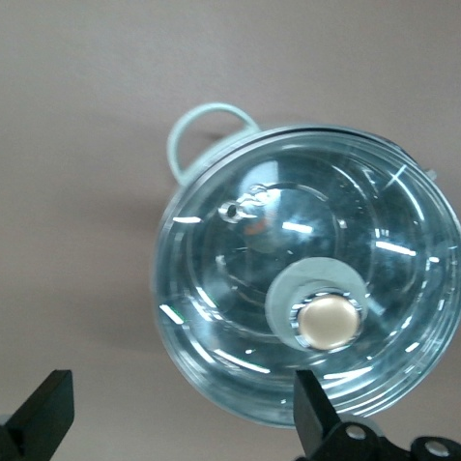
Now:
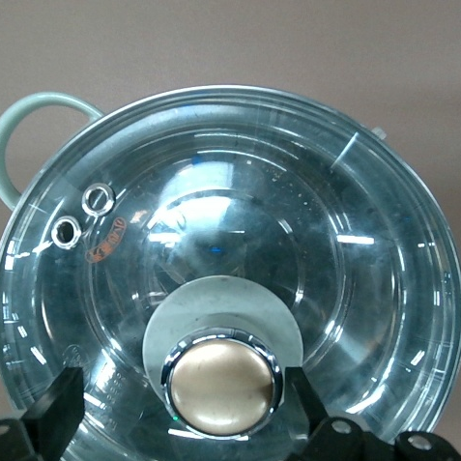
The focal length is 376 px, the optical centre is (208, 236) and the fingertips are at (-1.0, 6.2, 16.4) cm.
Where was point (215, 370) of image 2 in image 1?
[329, 312]
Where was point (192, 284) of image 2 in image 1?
[312, 260]
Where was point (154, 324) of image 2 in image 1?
[281, 280]
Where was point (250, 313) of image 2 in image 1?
[343, 283]
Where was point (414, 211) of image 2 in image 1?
[444, 234]
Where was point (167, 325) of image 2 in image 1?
[290, 282]
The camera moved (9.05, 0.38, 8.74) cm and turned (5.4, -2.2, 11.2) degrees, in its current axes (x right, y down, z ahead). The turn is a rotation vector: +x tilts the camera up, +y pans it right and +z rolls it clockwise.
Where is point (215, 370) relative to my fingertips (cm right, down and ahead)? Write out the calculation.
Same point in image 1: (329, 312)
Lens distortion: small
Corrected for the turn = (329, 312) rotated by (-5.4, 2.2, -11.2) degrees = (364, 323)
Disparity in x = 364 - 215 = 149 px
Pixels from centre = 364 - 208 = 156 px
Depth = (focal length * move right - pixels from centre * move ahead) / disparity = (376 * 9.05 - 156 * 8.74) / 149 = (3402.8 - 1363.44) / 149 = 2039.36 / 149 = 13.7 cm
Right of the camera = (x - centre x) * depth / focal length = (215 - 208) * 13.7 / 376 = 0.3 cm
Down from the camera = (y - centre y) * depth / focal length = (370 - 236) * 13.7 / 376 = 4.9 cm
Offset = (right, down, depth) - fingertips = (0.3, 4.9, 13.7) - (-1.0, 6.2, 16.4) = (1.3, -1.3, -2.7) cm
Between the fingers? maybe
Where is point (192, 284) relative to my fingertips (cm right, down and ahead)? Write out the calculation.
Same point in image 1: (312, 260)
Lens distortion: small
Corrected for the turn = (312, 260) rotated by (-5.4, 2.2, -11.2) degrees = (335, 274)
Disparity in x = 335 - 192 = 143 px
Pixels from centre = 335 - 208 = 127 px
Depth = (focal length * move right - pixels from centre * move ahead) / disparity = (376 * 9.05 - 127 * 8.74) / 143 = (3402.8 - 1109.98) / 143 = 2292.82 / 143 = 16.0 cm
Right of the camera = (x - centre x) * depth / focal length = (192 - 208) * 16.0 / 376 = -0.7 cm
Down from the camera = (y - centre y) * depth / focal length = (284 - 236) * 16.0 / 376 = 2.0 cm
Offset = (right, down, depth) - fingertips = (-0.7, 2.0, 16.0) - (-1.0, 6.2, 16.4) = (0.3, -4.2, -0.4) cm
Between the fingers? no
